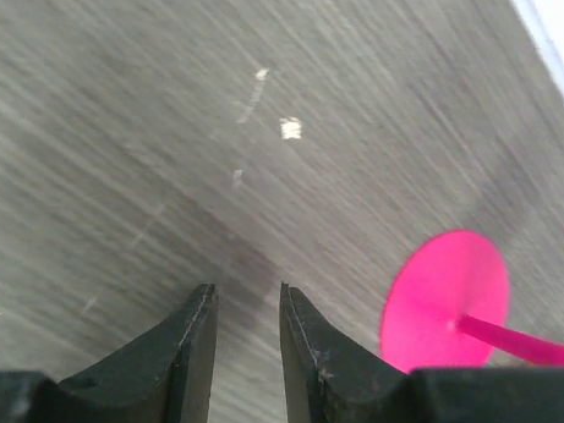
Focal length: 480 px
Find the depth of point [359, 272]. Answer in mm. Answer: The estimated depth of point [359, 272] from the camera is 179 millimeters.
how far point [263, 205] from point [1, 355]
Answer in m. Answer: Point [263, 205] and point [1, 355] sit about 0.086 meters from each other.
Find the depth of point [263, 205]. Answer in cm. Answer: The range from the camera to point [263, 205] is 15.5 centimeters.
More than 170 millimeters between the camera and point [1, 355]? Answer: No
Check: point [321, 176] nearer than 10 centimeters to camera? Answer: No
